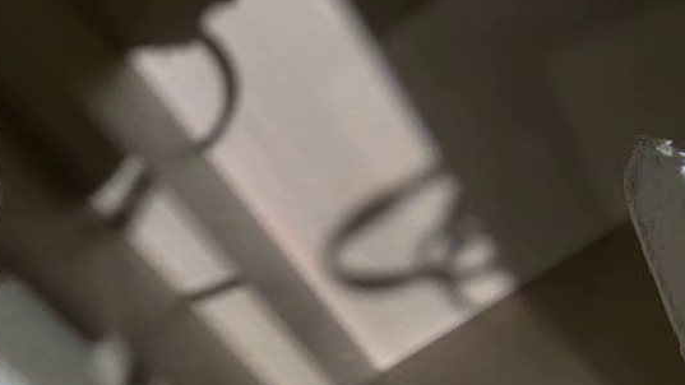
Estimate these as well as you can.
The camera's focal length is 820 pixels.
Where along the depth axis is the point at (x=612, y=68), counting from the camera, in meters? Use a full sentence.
Relative to the camera, the point at (x=612, y=68) sits at a depth of 0.475 m.

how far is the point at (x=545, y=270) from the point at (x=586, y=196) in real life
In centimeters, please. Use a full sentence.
In the real scene, the point at (x=586, y=196) and the point at (x=545, y=270) are separated by 5.6 cm, point to point.

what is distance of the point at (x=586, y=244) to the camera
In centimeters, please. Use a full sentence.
From the viewpoint of this photo, the point at (x=586, y=244) is 54.7 cm away.

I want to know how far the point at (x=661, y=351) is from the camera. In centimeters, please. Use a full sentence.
The z-distance from the camera to the point at (x=661, y=351) is 47.6 cm.

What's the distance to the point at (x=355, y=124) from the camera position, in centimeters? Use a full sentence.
The point at (x=355, y=124) is at a depth of 44.2 cm.

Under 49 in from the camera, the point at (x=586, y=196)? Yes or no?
Yes.

